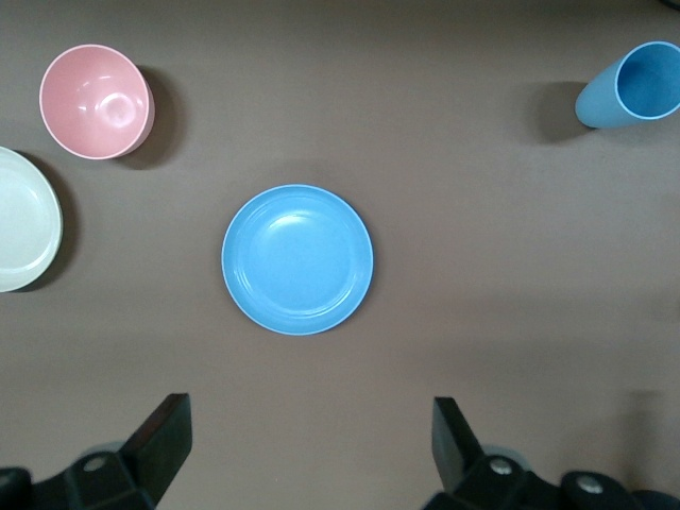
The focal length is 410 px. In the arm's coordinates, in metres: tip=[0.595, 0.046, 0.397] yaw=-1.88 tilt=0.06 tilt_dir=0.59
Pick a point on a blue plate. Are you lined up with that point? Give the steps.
Blue plate: pixel (295, 249)
Spot straight below the gripper: (345, 277)
Gap right in the image ≈ -0.066 m
Gap up in the image ≈ 0.039 m
Image right, in the arm's axes = (cos(yaw), sin(yaw)) = (cos(-1.88), sin(-1.88)) = (-0.304, -0.953)
Image up, in the arm's axes = (-sin(yaw), cos(yaw)) = (0.953, -0.304)
Move = gap right · image right + gap up · image up = -0.066 · (-0.304, -0.953) + 0.039 · (0.953, -0.304) = (0.057, 0.051) m
Goal = tip + move = (0.595, 0.046) + (0.057, 0.051) = (0.652, 0.097) m
Length of the move = √(0.057² + 0.051²) = 0.076 m
Lined up (within 0.02 m)? 0.076 ≥ 0.02, so no
